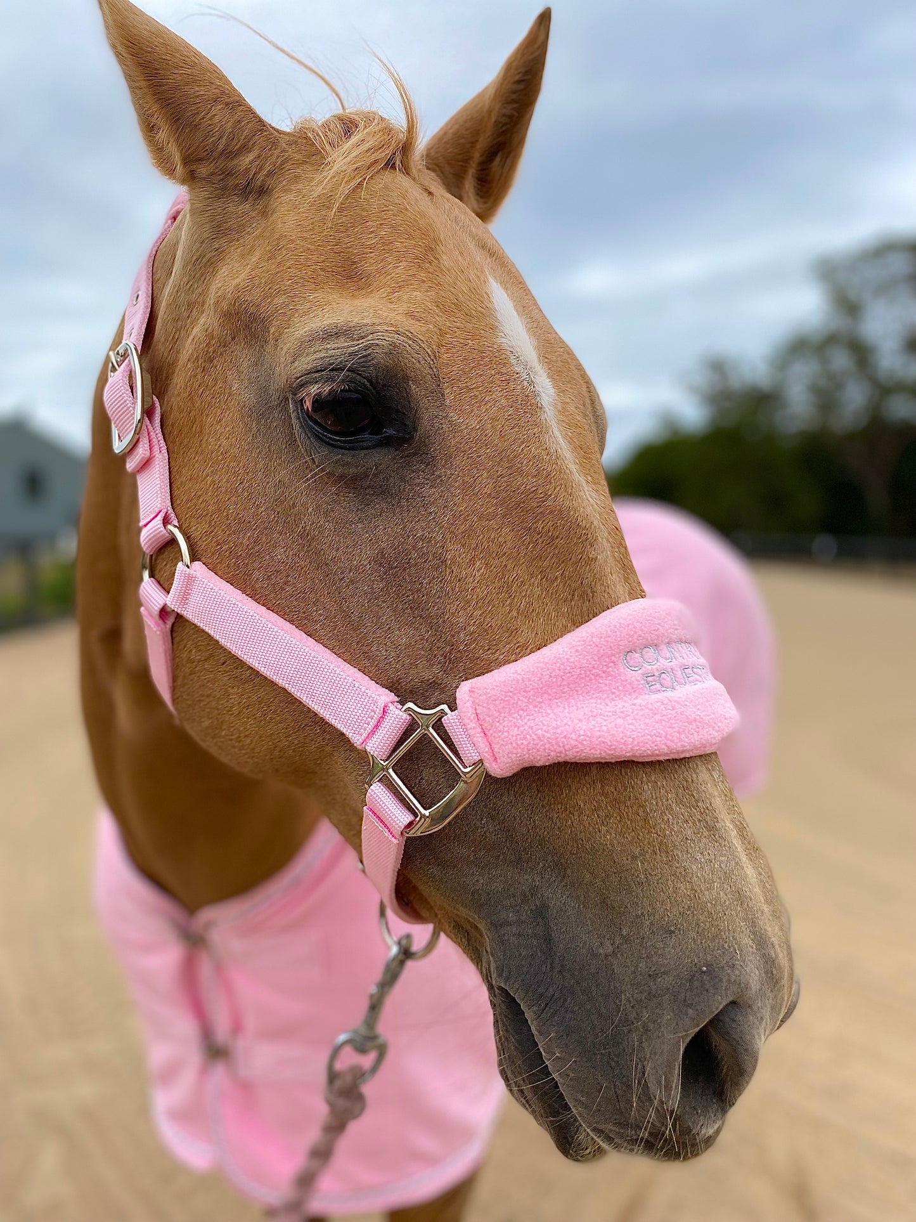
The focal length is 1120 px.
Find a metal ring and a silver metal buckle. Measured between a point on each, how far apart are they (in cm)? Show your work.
Metal ring: pixel (137, 394), depth ≈ 62.1 cm
Silver metal buckle: pixel (411, 798), depth ≈ 54.0 cm
Offset across the image ≈ 26.1 cm
Depth offset = 62.1 - 54.0 = 8.1 cm
Total distance = √(offset across the image² + depth offset²) = √(26.1² + 8.1²) = 27.3 cm
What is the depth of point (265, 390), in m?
0.57
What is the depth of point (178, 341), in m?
0.63
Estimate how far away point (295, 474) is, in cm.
56.6
